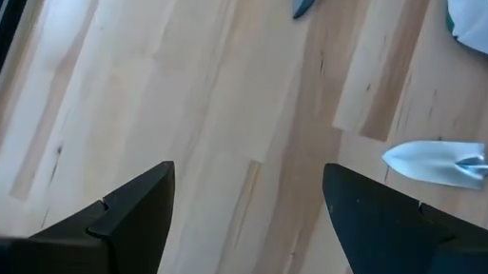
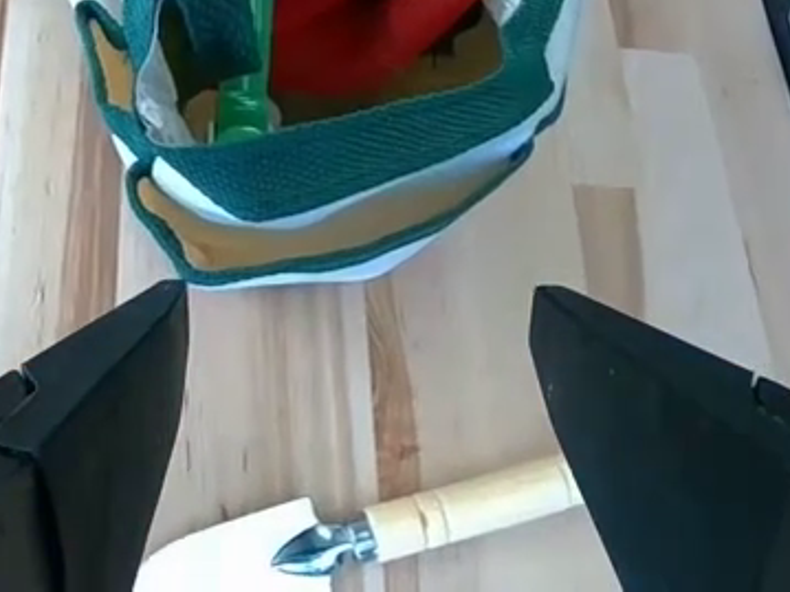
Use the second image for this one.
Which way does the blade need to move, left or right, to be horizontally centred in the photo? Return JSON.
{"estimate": "right"}
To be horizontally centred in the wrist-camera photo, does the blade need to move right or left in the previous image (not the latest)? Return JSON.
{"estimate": "left"}
